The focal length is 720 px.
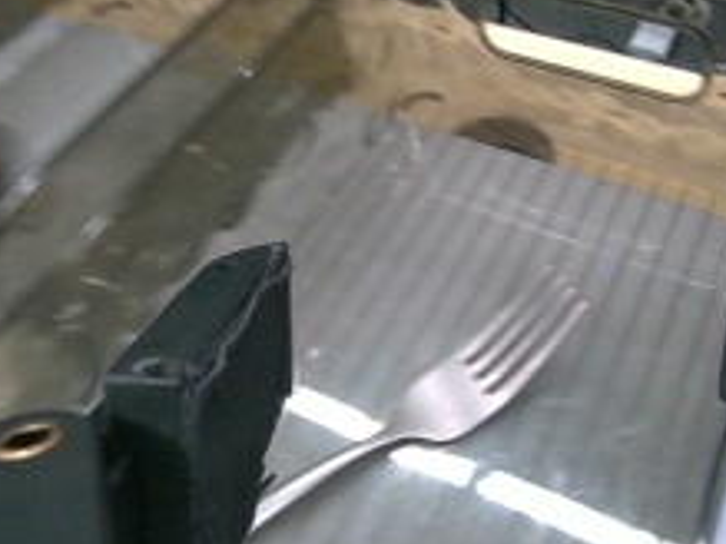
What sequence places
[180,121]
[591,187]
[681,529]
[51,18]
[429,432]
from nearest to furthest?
[681,529] → [429,432] → [180,121] → [591,187] → [51,18]

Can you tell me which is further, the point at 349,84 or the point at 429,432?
the point at 349,84

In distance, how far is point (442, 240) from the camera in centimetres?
25.6

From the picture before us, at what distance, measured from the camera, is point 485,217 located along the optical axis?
0.259 metres

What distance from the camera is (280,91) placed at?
226 mm

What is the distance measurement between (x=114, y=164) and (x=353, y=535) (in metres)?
0.126

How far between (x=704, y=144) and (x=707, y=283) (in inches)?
1.97

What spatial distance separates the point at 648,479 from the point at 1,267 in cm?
18.3

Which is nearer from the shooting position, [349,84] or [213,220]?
[213,220]

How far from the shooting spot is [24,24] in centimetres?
35.0

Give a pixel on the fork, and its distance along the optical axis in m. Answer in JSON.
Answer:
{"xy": [442, 406], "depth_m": 0.218}

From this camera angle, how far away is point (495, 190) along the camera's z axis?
0.870 feet

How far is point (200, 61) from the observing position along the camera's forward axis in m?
0.232

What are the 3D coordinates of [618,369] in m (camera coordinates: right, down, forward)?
(0.079, 0.030, 0.217)

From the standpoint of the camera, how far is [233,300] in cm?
8.3

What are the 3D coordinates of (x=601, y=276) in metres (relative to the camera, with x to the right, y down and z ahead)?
(0.081, 0.002, 0.236)

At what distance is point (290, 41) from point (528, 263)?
0.107m

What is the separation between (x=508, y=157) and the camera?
0.897 feet
